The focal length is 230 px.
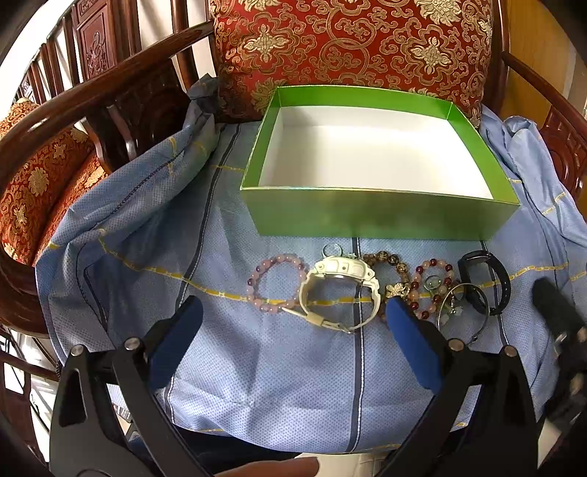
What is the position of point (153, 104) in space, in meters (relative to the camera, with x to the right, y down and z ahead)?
(-0.176, -0.163, 0.211)

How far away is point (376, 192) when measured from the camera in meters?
0.16

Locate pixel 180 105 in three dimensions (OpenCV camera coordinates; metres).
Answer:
(-0.163, -0.186, 0.260)

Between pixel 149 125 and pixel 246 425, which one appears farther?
pixel 149 125

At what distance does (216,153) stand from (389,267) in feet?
0.88

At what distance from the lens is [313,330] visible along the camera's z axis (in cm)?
17.4

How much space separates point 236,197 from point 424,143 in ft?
0.94

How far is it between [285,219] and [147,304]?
16.3 cm

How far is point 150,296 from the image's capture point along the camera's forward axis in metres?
0.19

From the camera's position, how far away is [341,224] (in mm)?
202

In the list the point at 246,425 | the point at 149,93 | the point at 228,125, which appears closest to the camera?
the point at 246,425

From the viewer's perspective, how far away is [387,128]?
30.2 cm

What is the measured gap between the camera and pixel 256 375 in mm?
150

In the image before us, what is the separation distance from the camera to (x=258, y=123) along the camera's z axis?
1.113 feet

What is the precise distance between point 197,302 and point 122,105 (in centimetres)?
23.3

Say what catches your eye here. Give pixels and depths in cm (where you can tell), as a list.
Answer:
- green box (382, 217): 18.5 cm
- wooden chair (92, 95)
- brown bead bracelet (394, 264)
- metal bangle (464, 312)
- black band (486, 281)
- pink bead bracelet (275, 286)

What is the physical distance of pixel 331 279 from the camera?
20.0 cm

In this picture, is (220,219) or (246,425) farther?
(220,219)
